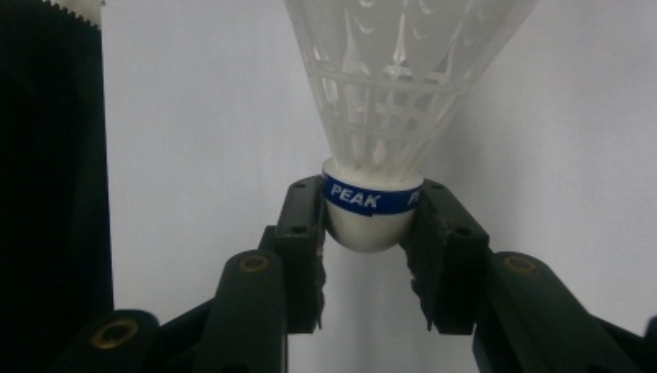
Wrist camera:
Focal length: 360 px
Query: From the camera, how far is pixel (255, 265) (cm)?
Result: 6.7 cm
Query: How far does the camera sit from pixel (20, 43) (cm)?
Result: 16.7 cm
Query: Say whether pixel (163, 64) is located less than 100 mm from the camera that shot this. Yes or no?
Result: no
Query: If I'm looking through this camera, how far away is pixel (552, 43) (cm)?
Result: 17.4 cm
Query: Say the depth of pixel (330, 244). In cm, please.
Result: 17.0 cm
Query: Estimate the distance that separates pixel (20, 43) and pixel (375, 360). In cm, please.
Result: 22.5 cm
